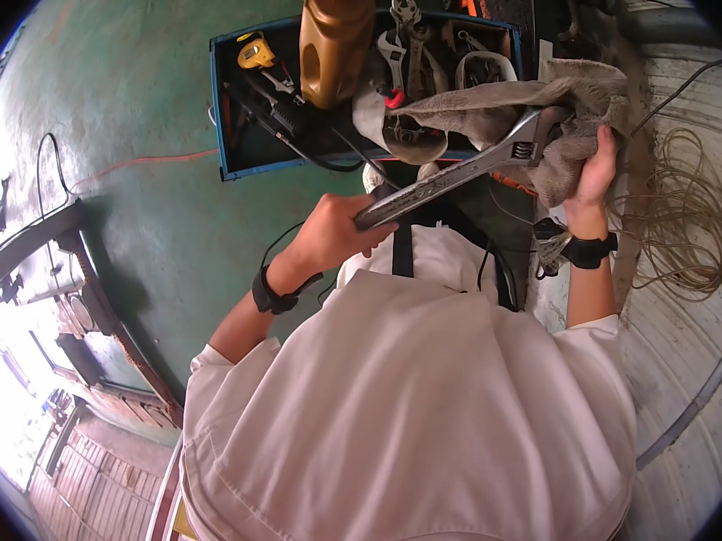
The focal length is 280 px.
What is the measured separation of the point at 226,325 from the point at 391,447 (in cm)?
24.2

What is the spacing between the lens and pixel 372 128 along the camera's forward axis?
47.6cm

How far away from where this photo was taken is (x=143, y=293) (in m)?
1.54

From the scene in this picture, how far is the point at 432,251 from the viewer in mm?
429

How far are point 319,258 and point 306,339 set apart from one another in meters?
0.09

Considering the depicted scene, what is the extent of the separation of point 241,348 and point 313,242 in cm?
15.4

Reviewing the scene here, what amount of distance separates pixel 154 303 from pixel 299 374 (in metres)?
1.98

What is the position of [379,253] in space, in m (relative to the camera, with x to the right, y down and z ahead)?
(0.030, -0.027, 0.454)

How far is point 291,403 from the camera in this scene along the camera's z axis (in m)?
0.19

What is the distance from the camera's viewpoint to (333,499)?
0.14 meters

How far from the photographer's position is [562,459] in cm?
14.6

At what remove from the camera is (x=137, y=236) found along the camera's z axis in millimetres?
1322

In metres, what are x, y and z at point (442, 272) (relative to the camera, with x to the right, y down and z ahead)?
(0.119, 0.002, 0.395)

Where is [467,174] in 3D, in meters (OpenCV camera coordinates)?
(0.103, -0.094, 0.244)

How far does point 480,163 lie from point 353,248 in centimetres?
15.9

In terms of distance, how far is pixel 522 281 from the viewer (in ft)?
4.99

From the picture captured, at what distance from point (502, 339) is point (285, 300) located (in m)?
0.28

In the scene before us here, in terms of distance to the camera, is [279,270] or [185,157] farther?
[185,157]

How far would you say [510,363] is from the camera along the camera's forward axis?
11.30 inches
